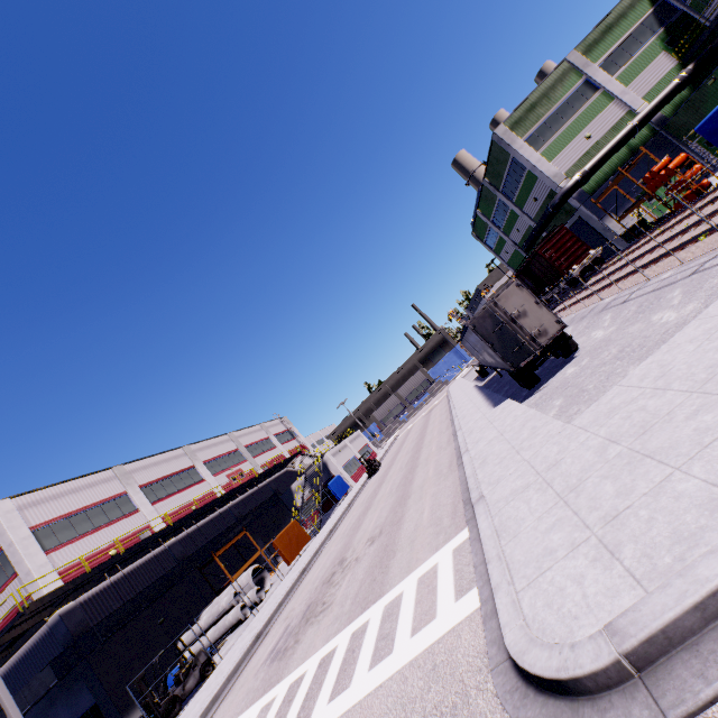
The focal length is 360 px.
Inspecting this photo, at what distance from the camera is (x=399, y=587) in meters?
8.45

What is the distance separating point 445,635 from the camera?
5590 millimetres

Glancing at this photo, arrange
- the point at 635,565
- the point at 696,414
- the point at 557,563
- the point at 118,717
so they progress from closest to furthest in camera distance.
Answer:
1. the point at 635,565
2. the point at 557,563
3. the point at 696,414
4. the point at 118,717

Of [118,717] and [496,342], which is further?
[118,717]

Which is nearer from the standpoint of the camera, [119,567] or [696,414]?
[696,414]

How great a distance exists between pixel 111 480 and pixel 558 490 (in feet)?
107

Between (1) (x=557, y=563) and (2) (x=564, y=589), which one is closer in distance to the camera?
(2) (x=564, y=589)

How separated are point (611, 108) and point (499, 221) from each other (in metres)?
16.2

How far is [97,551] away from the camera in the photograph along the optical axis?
23.7 metres

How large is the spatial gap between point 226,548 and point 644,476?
31.8 metres

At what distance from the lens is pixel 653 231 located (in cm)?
2300

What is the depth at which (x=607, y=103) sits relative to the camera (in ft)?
98.2

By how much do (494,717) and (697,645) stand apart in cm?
218

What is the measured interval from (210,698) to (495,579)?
1268 centimetres

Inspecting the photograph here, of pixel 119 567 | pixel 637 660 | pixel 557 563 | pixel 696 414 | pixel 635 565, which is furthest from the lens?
pixel 119 567

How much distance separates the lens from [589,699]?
3.15 metres

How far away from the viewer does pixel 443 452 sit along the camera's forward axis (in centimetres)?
1795

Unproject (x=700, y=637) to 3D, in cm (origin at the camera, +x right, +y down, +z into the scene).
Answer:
(275, 225, 289)

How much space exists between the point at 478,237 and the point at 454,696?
57.9 metres

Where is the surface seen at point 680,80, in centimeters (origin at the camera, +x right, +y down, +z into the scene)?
(2459, -2133, 2747)

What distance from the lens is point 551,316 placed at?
47.1 ft

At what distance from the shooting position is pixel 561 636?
363cm

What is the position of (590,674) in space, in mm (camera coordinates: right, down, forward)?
(2017, 2749, 3125)
